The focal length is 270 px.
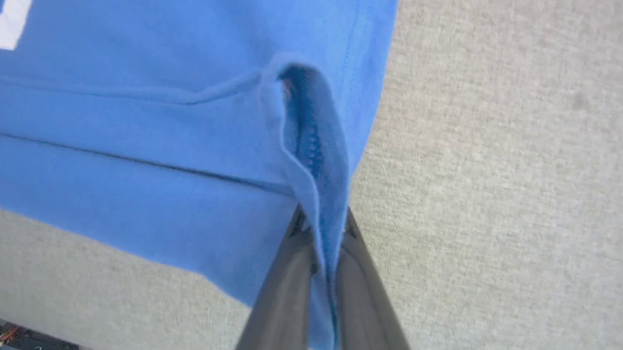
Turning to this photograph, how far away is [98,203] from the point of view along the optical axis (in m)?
0.138

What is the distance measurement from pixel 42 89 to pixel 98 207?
0.067m

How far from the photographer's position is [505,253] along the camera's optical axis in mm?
129

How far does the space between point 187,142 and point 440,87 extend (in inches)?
4.74

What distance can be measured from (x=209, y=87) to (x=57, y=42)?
0.280 feet

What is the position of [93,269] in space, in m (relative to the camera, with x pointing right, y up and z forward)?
(-0.121, -0.053, 0.151)

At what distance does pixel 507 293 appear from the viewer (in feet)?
0.432

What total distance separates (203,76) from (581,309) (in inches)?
8.56

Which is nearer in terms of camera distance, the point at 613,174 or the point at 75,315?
the point at 613,174

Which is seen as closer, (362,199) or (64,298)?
(362,199)

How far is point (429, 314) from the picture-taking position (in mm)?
134

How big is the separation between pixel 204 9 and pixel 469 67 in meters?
0.124

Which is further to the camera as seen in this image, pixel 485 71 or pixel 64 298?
pixel 64 298

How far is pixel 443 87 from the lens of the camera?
123 mm

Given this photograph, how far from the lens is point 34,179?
0.140 m

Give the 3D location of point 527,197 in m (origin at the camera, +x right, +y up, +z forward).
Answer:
(0.101, -0.011, 0.126)

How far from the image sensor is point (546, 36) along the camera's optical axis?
12.0 centimetres

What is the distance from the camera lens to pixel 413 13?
122 millimetres

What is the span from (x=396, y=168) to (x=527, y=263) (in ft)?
0.259

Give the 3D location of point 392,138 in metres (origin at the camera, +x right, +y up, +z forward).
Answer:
(0.038, 0.017, 0.126)

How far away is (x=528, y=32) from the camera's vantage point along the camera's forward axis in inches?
4.74
